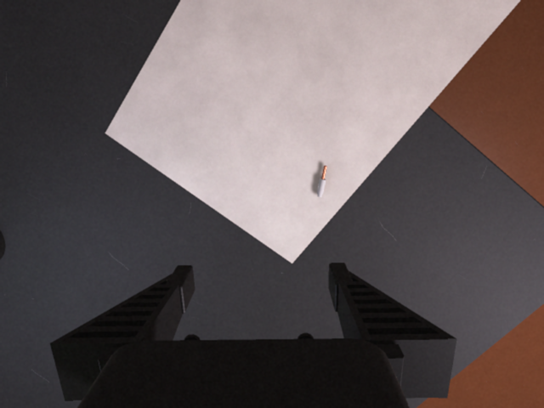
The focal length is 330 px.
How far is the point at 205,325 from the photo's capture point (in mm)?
519

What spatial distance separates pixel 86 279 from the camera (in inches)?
19.76

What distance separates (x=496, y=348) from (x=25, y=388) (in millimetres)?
1783

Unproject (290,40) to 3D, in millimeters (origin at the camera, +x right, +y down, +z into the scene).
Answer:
(21, -192, 390)

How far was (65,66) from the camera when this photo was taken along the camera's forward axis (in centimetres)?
40.9

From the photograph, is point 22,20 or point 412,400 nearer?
point 22,20

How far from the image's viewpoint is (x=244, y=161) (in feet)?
1.432

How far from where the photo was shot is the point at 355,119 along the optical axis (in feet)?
1.361

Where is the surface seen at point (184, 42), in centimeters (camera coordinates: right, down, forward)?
(-10.3, -19.2, 39.5)

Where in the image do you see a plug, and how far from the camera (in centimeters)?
(321, 184), 43.3 centimeters

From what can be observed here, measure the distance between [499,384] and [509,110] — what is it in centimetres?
128.7

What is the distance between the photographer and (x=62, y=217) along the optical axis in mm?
472

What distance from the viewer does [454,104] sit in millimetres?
1216

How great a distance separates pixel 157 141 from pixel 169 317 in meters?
0.341

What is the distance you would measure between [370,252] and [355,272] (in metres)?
0.037

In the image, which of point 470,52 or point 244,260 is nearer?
point 470,52

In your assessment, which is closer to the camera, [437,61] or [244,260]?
[437,61]

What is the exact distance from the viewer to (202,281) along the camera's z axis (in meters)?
0.495
